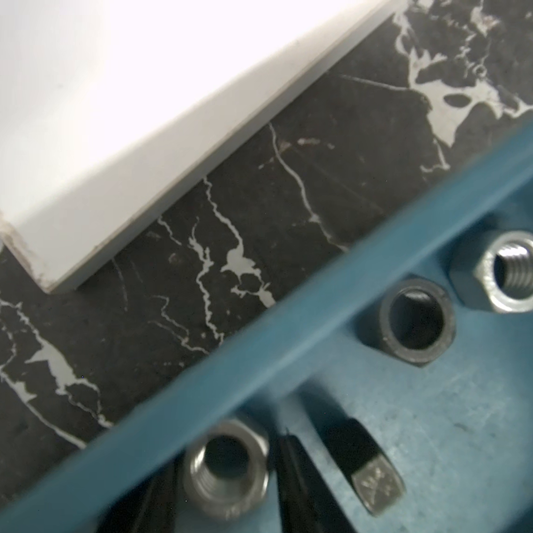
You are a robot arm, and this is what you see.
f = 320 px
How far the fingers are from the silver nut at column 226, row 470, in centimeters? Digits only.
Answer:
0.8
